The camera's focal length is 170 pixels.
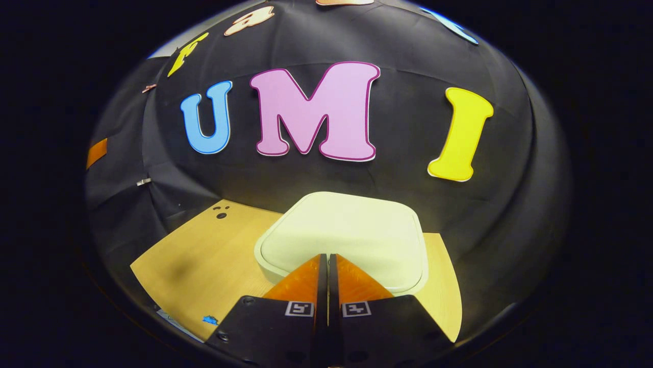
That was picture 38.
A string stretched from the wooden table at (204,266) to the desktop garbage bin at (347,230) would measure 50cm.
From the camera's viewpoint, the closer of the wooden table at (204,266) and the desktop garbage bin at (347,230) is the desktop garbage bin.
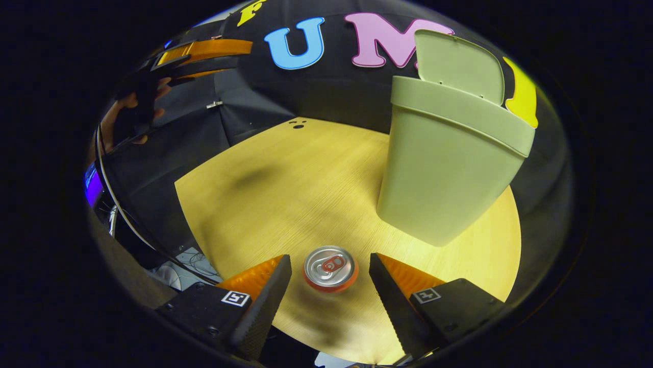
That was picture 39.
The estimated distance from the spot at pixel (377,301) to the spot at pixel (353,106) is 70cm.
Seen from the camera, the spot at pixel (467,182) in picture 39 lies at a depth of 15cm.
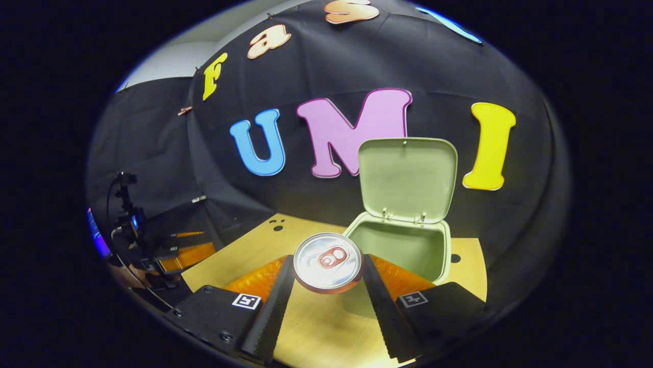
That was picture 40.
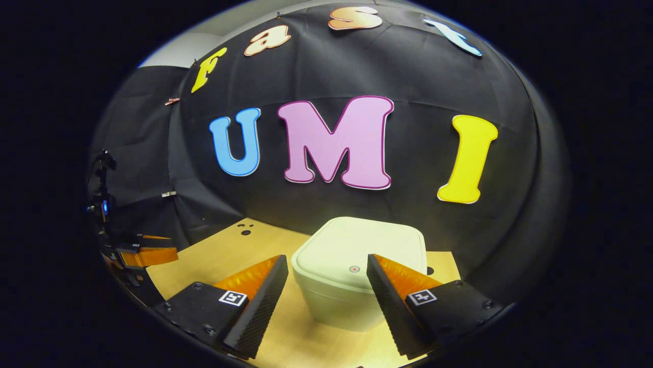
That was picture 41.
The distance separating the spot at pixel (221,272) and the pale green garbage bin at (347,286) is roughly 52cm.
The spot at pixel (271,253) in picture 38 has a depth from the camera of 16cm.
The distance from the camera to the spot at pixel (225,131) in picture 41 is 55cm.
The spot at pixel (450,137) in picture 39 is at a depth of 14cm.
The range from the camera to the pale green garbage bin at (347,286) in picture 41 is 17cm.
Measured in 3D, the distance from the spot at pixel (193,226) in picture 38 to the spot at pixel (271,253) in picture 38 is 66cm.
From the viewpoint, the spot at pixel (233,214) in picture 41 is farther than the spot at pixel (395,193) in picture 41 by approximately 39cm.
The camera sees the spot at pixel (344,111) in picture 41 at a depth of 41cm.
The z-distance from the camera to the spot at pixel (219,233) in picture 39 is 28cm.
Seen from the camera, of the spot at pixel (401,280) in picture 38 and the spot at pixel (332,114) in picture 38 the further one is the spot at pixel (332,114) in picture 38.
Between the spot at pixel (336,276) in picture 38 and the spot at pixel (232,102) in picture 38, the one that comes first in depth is the spot at pixel (336,276) in picture 38.
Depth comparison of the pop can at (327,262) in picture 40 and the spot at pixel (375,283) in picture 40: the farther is the pop can at (327,262) in picture 40.
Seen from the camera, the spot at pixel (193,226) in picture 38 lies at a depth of 52cm.
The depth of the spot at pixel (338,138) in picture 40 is 48cm.
